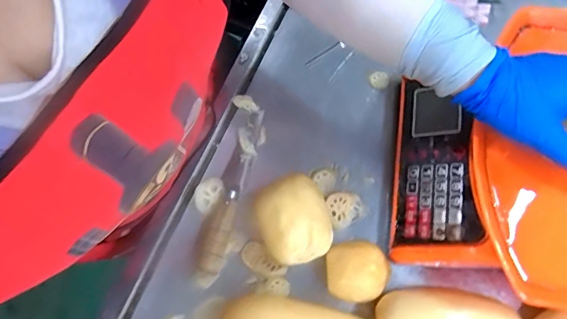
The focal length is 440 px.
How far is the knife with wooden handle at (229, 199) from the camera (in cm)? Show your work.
Endpoints: (253, 112), (201, 284)
Real span ~ 20.8 cm
Span in the image = sqrt((253 - 201)**2 + (284 - 112)**2) = 180 px
Depth = focal length * real span / span in the image = 440 * 20.8 / 180 = 50.8 cm
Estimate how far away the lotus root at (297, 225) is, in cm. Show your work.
Endpoints: (293, 173), (293, 265)
Real span ~ 10.2 cm
Span in the image = 265 - 173 = 92 px
Depth = focal length * real span / span in the image = 440 * 10.2 / 92 = 48.8 cm
